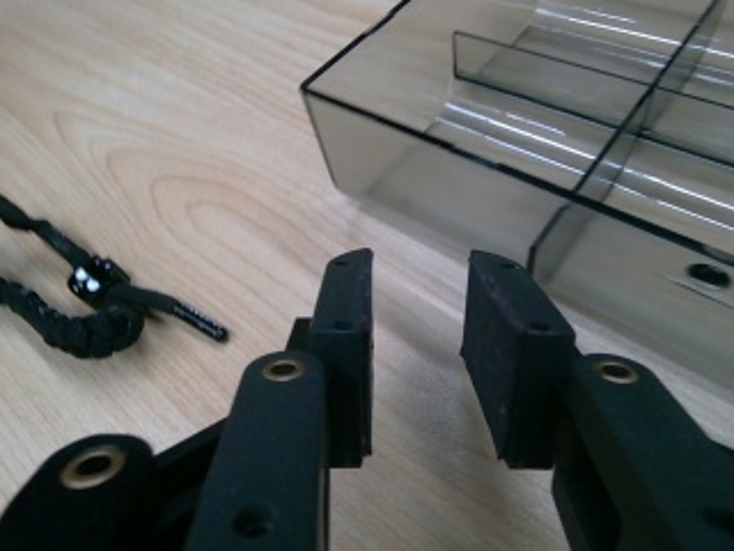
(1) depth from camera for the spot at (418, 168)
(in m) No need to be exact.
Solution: 0.11 m
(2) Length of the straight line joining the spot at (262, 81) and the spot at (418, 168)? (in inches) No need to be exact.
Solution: 5 in
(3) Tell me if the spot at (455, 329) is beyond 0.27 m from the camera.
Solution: Nope
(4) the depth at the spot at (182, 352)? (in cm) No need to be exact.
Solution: 13 cm
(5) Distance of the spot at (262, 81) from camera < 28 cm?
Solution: Yep
